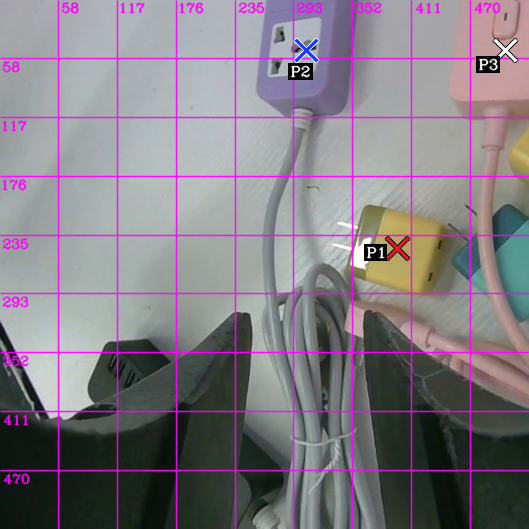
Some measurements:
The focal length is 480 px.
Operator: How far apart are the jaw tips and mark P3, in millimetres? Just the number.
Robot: 160
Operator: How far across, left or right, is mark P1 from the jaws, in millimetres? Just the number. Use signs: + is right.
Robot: 47
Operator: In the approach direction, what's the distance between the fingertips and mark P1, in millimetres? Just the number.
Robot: 85
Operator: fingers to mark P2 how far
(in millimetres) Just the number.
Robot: 199
